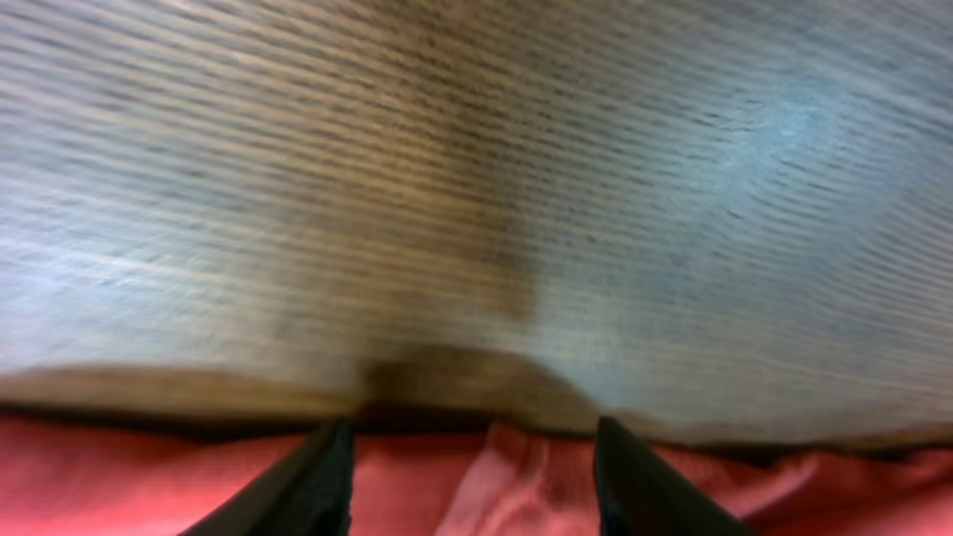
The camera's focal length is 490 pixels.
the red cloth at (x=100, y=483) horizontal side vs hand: left
